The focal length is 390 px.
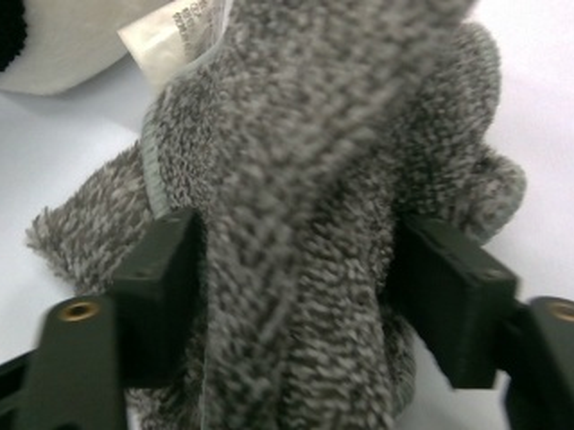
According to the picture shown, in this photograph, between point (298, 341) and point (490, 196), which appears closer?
point (298, 341)

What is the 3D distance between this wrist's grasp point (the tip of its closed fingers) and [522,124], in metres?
0.10

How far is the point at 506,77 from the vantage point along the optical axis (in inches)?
6.06

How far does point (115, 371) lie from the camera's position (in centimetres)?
5.0

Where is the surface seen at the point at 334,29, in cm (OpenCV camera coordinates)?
(0.7, -2.9, 6.1)

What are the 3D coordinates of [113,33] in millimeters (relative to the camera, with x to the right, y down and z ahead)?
(-67, -71, 147)

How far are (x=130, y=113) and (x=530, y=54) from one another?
0.16 metres

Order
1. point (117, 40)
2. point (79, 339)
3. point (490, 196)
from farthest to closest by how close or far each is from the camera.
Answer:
point (117, 40), point (490, 196), point (79, 339)

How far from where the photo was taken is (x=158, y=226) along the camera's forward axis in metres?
0.08

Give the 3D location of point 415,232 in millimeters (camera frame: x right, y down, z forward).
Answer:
(27, 4, 84)

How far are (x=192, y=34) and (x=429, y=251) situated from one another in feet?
0.37

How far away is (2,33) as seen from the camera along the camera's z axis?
120 millimetres

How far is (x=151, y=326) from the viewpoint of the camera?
0.213 feet

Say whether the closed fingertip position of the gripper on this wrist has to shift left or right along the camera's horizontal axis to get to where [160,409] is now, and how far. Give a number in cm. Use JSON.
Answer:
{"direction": "left", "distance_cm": 3.1}

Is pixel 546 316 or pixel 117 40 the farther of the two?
pixel 117 40

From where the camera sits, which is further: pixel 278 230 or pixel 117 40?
pixel 117 40

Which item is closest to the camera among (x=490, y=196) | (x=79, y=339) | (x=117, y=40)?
(x=79, y=339)

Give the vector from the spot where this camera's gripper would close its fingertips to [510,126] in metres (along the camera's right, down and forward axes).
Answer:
(0.078, -0.041, 0.032)

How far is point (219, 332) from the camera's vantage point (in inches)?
2.59

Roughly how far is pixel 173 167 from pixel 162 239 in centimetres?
2.6

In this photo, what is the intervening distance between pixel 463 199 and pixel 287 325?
5.5 cm

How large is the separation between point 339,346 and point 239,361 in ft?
0.06

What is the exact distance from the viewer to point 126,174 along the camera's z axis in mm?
105

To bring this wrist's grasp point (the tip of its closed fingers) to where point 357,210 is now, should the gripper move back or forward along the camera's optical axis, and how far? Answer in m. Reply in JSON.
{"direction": "back", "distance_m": 0.041}

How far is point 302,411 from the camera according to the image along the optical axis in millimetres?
63

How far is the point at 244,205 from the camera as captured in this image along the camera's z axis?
0.06 metres
